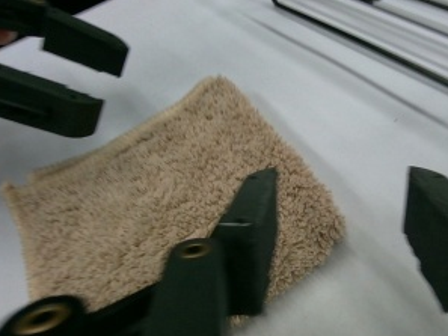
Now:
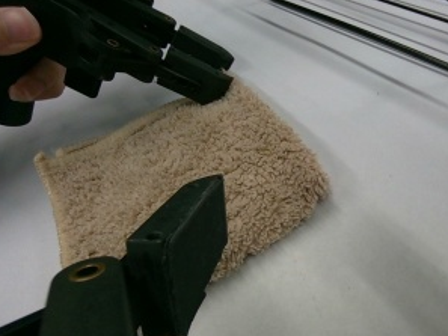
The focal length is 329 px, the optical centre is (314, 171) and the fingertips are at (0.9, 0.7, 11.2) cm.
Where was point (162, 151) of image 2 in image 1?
[152, 178]
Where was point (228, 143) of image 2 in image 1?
[228, 172]
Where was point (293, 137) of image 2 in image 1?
[304, 170]
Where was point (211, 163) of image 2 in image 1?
[209, 195]
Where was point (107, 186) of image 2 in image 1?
[87, 218]
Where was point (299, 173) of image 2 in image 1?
[312, 215]
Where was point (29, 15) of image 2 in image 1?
out of view
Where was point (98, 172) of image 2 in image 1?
[76, 201]
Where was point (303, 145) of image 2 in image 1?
[316, 180]
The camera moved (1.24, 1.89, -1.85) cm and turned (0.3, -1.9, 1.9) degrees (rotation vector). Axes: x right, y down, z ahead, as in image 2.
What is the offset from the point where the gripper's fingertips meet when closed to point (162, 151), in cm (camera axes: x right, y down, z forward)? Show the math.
Match in image 1: (152, 178)
Lens distortion: small
Without the rotation = (152, 178) rotated by (-0.3, 1.9, -1.9) degrees = (166, 185)
Shift in y = 185 - 151 = 34 px
Pixels from centre = 185 - 171 = 14 px
Depth = (focal length * move down - pixels from centre * move ahead) / shift = (329 * 1.89 - 14 * (-1.85)) / 34 = (621.81 - (-25.9)) / 34 = 647.71 / 34 = 19.1 cm
Right of the camera = (x - centre x) * depth / focal length = (162 - 314) * 19.1 / 329 = -8.8 cm
Down from the camera = (y - centre y) * depth / focal length = (151 - 171) * 19.1 / 329 = -1.2 cm
From the fingertips = (right, down, depth) - fingertips = (-8.8, -1.2, 19.1) - (0.9, 0.7, 11.2) = (-9.7, -1.9, 7.9) cm
Is that point where the fingertips would close? no
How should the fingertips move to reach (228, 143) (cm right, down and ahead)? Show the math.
Match in image 1: (228, 172)
Lens distortion: small
Without the rotation = (228, 172) rotated by (-0.3, 1.9, -1.9) degrees = (240, 176)
Shift in y = 176 - 143 = 33 px
Pixels from centre = 176 - 171 = 5 px
Depth = (focal length * move down - pixels from centre * move ahead) / shift = (329 * 1.89 - 5 * (-1.85)) / 33 = (621.81 - (-9.25)) / 33 = 631.06 / 33 = 19.1 cm
Right of the camera = (x - centre x) * depth / focal length = (228 - 314) * 19.1 / 329 = -5.0 cm
Down from the camera = (y - centre y) * depth / focal length = (143 - 171) * 19.1 / 329 = -1.6 cm
From the fingertips = (right, down, depth) - fingertips = (-5.0, -1.6, 19.1) - (0.9, 0.7, 11.2) = (-5.9, -2.3, 7.9) cm
Is that point where the fingertips would close? no
